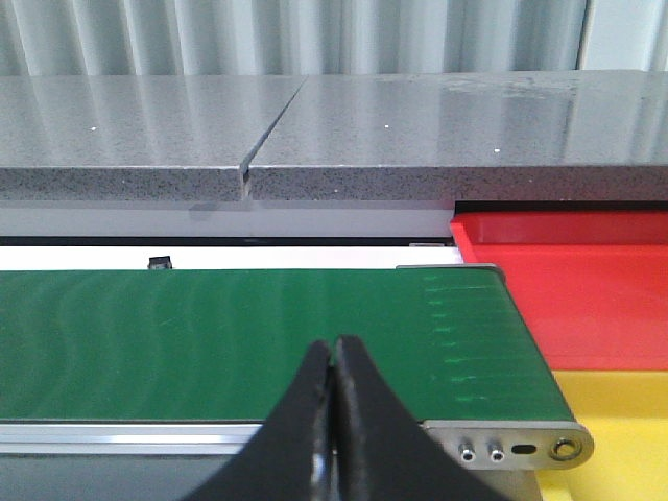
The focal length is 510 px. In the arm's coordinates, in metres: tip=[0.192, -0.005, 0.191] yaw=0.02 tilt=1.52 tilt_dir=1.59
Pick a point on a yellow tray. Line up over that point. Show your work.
Yellow tray: at (622, 406)
Going straight down, the gripper lands: below the image
Error right in the image: about 0.178 m
Error up in the image: about 0.165 m
Image right, in the arm's axes = (cos(yaw), sin(yaw)) = (cos(0.02), sin(0.02)) = (1.000, 0.020)
Image up, in the arm's axes = (-sin(yaw), cos(yaw)) = (-0.020, 1.000)
Move = error right * image right + error up * image up = 0.178 * (1.000, 0.020) + 0.165 * (-0.020, 1.000) = (0.175, 0.169) m
New position = tip + move = (0.192, -0.005) + (0.175, 0.169) = (0.367, 0.164) m
Distance to move = sqrt(0.175^2 + 0.169^2) = 0.243 m
Lined up before moving (within 0.02 m)? 0.243 >= 0.02, so no
